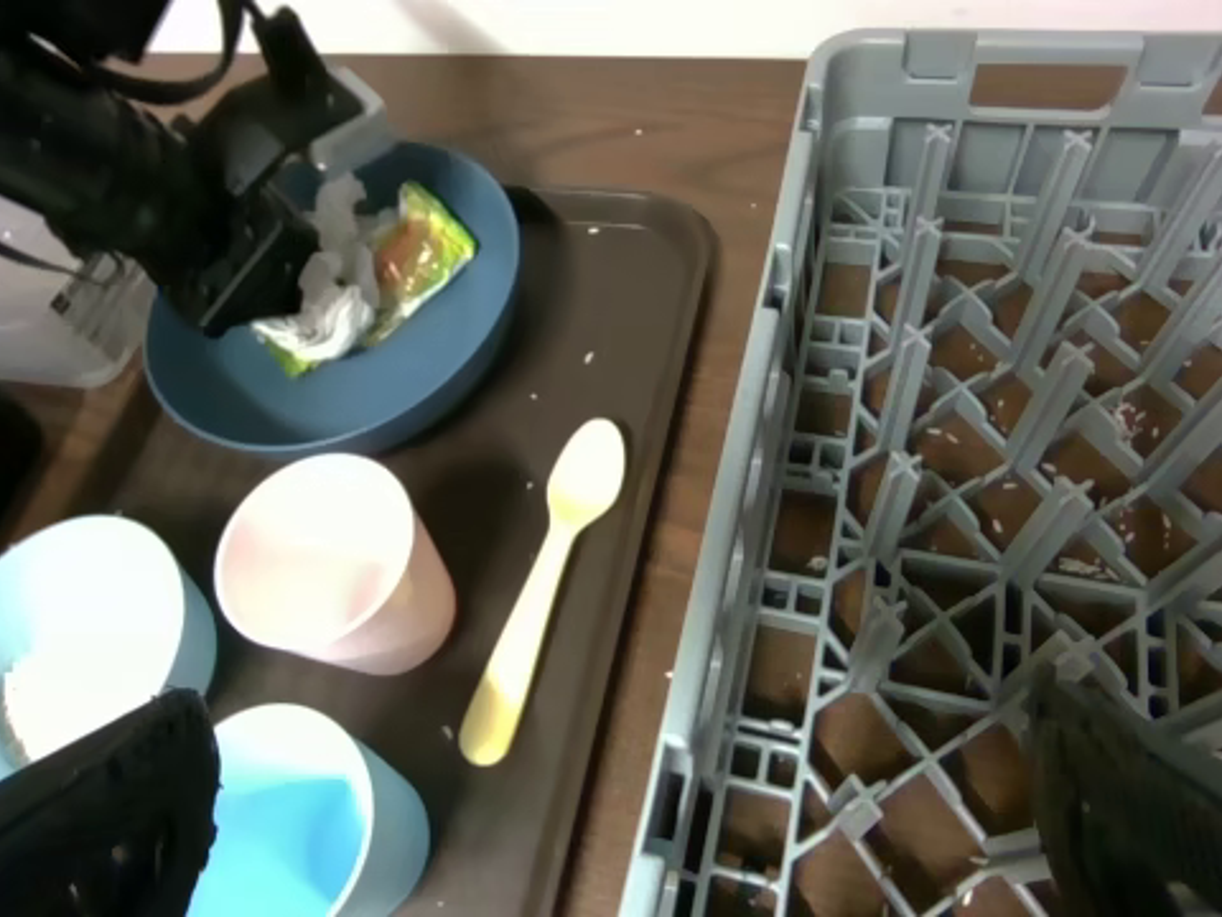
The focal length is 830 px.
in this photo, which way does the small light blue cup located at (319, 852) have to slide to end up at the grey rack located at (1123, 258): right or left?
Right
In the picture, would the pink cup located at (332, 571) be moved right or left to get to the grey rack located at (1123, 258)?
Right
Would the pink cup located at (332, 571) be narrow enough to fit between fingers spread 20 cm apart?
Yes
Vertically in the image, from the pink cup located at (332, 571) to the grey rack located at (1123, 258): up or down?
Up
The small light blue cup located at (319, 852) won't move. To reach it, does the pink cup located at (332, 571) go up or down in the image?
Down
